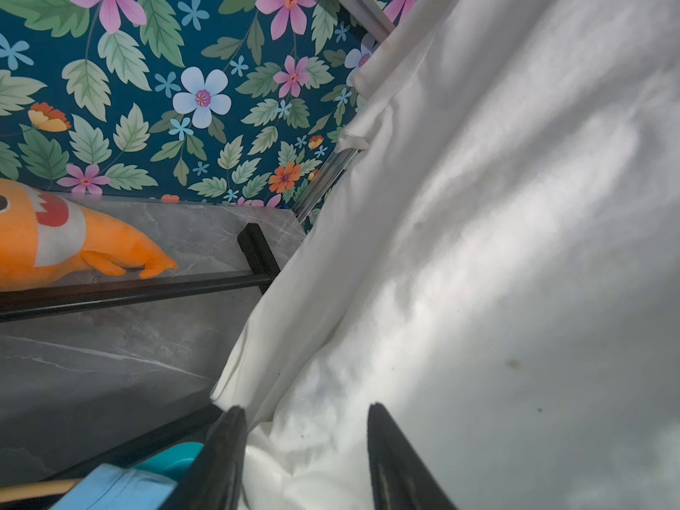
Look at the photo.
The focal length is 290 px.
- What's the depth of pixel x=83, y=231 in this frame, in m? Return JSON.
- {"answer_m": 0.280}
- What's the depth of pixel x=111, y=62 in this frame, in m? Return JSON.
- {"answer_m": 0.318}
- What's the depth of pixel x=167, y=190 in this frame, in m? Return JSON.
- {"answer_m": 0.495}
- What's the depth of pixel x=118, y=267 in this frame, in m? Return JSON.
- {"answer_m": 0.314}
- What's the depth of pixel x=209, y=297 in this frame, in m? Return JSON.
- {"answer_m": 0.426}
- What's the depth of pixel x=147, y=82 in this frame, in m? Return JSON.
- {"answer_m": 0.357}
